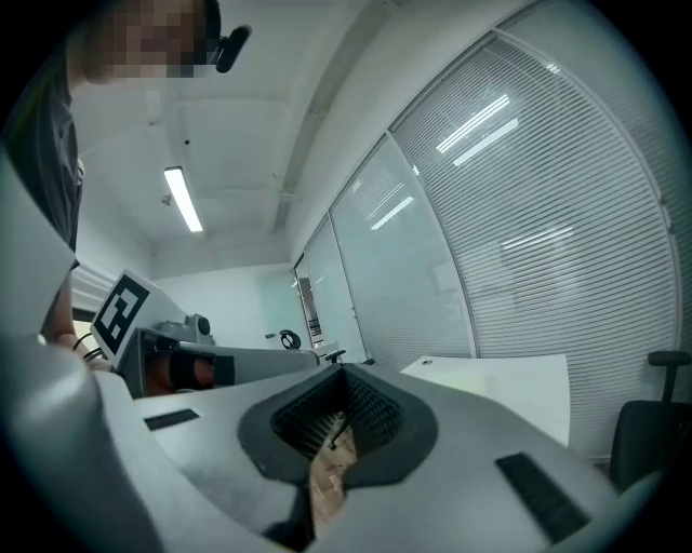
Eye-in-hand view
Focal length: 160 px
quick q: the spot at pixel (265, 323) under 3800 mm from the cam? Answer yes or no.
Yes.
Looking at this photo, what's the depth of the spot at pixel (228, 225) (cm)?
The depth is 286.9 cm.
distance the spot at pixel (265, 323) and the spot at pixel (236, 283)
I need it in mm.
I'd say 958 mm.
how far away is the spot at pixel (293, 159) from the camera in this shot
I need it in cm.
It's roughly 210.4 cm from the lens.
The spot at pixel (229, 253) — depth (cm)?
About 290.8 cm.
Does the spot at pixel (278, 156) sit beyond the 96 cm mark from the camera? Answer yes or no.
Yes.
